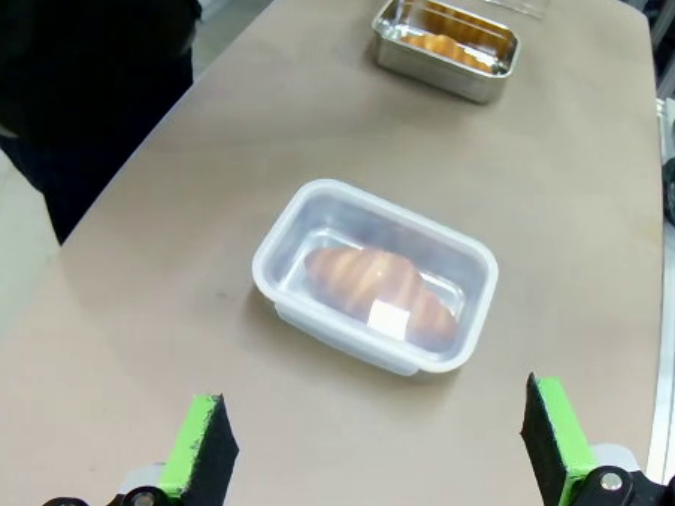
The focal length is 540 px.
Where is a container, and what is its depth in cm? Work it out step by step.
Location: (333, 218)
Endpoints: (269, 233), (481, 327)
Apparent size = √((481 − 269)² + (327 − 233)²) = 232 px
True size ≈ 19.7 cm
Distance from the camera = focal length × true size ÷ apparent size = 540 × 19.7 ÷ 232 = 45.9 cm
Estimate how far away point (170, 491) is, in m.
0.099
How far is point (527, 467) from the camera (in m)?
0.425
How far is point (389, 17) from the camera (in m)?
0.706
